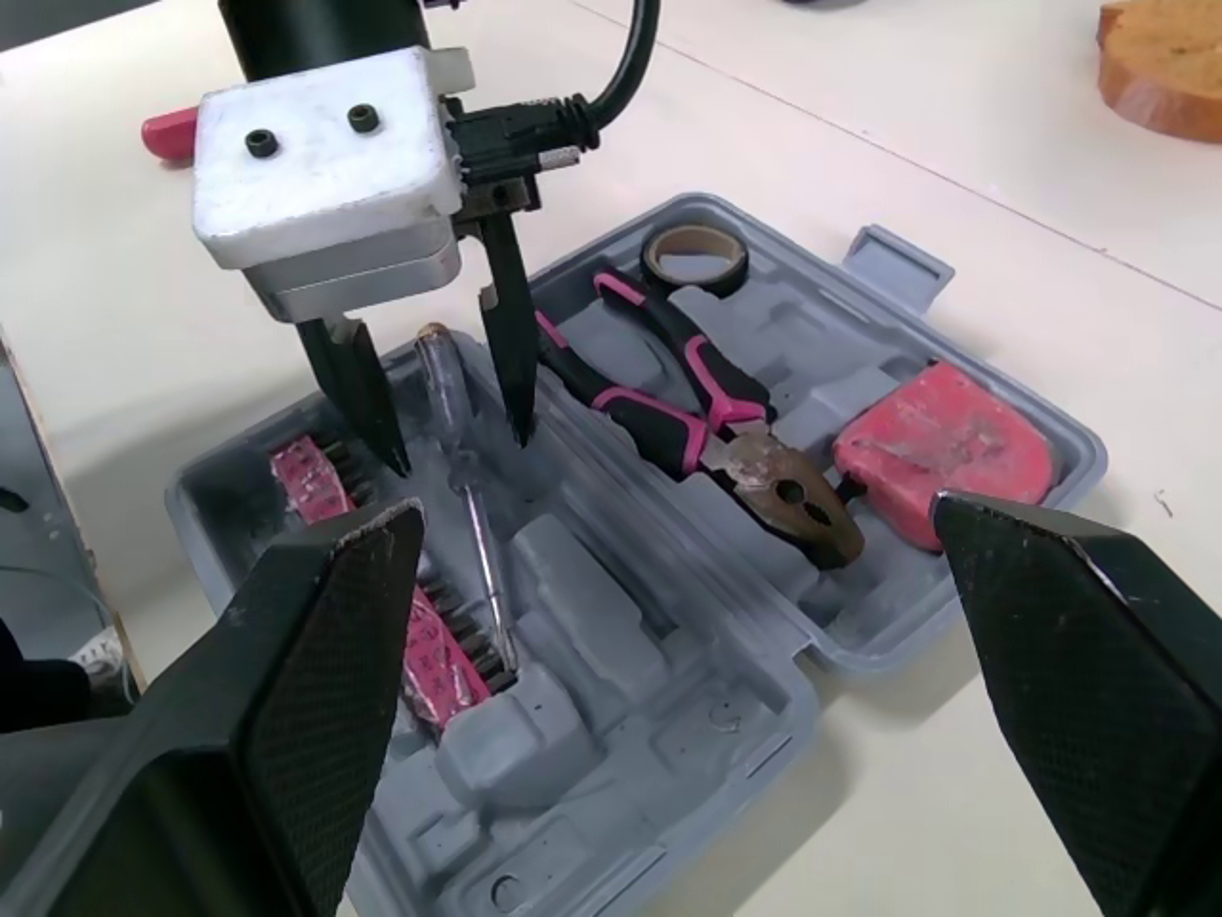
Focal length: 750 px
With scissors working down from the picture's top, which of the tape roll at pixel 690,239 or the pink-and-black pliers at pixel 728,444 do they reach first?

The tape roll

In standard image coordinates, where y grows downward, which of the pink-and-black pliers at pixel 728,444 or the tape roll at pixel 690,239 has the larger y value?

The pink-and-black pliers

